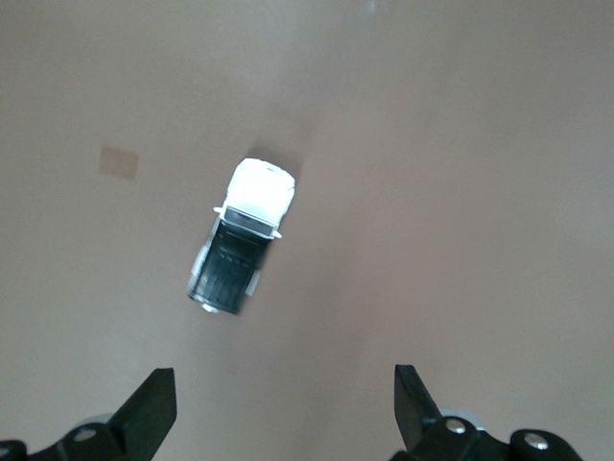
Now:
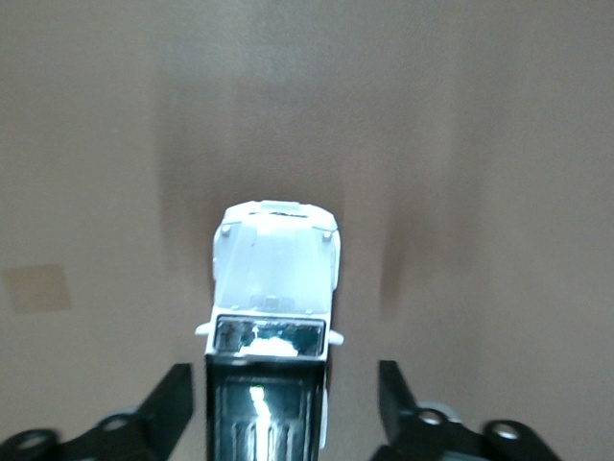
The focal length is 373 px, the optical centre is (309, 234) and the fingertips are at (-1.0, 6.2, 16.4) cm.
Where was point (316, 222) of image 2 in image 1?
[287, 178]
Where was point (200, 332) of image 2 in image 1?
[215, 210]
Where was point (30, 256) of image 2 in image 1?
[122, 144]
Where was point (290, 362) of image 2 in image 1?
[255, 235]
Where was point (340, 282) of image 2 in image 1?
[286, 212]
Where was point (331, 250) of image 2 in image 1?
[289, 195]
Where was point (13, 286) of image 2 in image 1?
[105, 157]
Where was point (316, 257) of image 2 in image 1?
[280, 196]
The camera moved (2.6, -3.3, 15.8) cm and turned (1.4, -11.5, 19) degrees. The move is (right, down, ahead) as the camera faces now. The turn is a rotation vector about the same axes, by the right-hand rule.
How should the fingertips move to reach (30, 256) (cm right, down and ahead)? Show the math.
Match in image 1: (122, 144)
Lens distortion: small
Without the rotation = (122, 144) rotated by (-1.4, 11.5, -19) degrees = (192, 209)
Disparity in x = 192 - 30 = 162 px
Pixels from centre = 192 - 309 = -117 px
Depth = (focal length * move right - pixels from centre * move ahead) / disparity = (373 * 2.6 - (-117) * 15.8) / 162 = (969.8 - (-1848.6)) / 162 = 2818.4 / 162 = 17.4 cm
Right of the camera: about -13.2 cm
Down from the camera: about 1.1 cm
From the fingertips = (right, down, depth) - fingertips = (-13.2, 1.1, 17.4) - (-1.0, 6.2, 16.4) = (-12.2, -5.1, 1.0) cm
Between the fingers? no
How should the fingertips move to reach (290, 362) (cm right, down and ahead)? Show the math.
Match in image 1: (255, 235)
Lens distortion: small
Without the rotation = (255, 235) rotated by (-1.4, 11.5, -19) degrees = (334, 249)
Disparity in y = 249 - 362 = -113 px
Pixels from centre = 249 - 234 = 15 px
Depth = (focal length * move down - pixels from centre * move ahead) / disparity = (373 * (-3.3) - 15 * 15.8) / (-113) = (-1230.9 - 237) / (-113) = -1467.9 / (-113) = 13.0 cm
Right of the camera = (x - centre x) * depth / focal length = (290 - 309) * 13.0 / 373 = -0.7 cm
Down from the camera = (y - centre y) * depth / focal length = (362 - 234) * 13.0 / 373 = 4.5 cm
From the fingertips = (right, down, depth) - fingertips = (-0.7, 4.5, 13.0) - (-1.0, 6.2, 16.4) = (0.3, -1.7, -3.4) cm
Between the fingers? no
